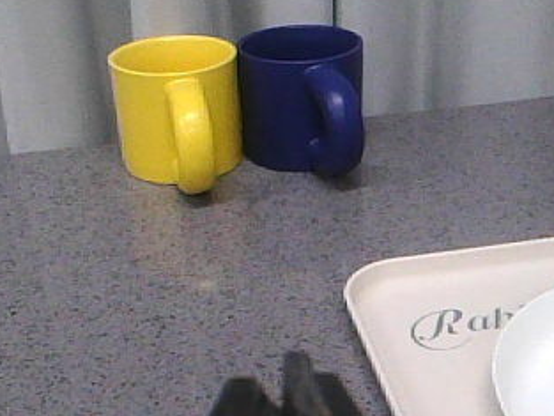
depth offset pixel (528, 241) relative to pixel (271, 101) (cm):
-10.5
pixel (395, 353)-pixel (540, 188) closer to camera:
pixel (395, 353)
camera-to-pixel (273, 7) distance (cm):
65.2
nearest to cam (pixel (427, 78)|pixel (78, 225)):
pixel (78, 225)
